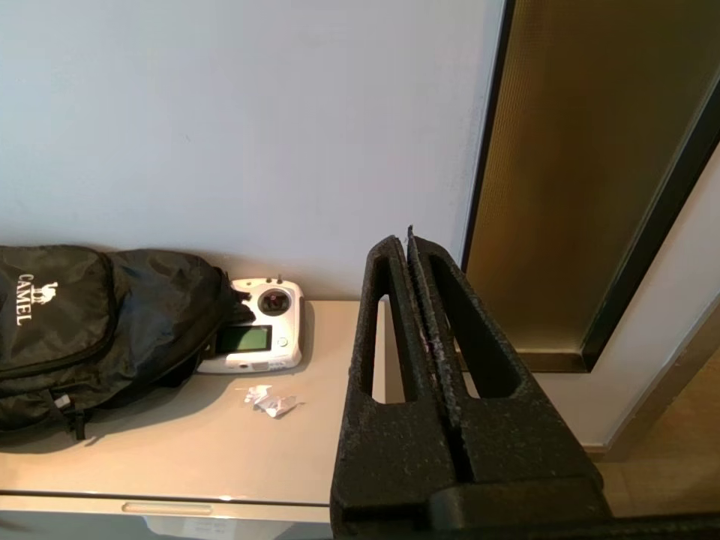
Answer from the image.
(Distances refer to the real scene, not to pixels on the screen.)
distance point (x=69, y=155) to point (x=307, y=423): 49.9cm
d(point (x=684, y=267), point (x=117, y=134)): 87.1cm
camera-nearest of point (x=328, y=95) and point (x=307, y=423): point (x=328, y=95)
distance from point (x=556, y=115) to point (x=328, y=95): 28.1cm
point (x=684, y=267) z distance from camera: 78.6cm
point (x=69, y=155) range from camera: 65.1cm
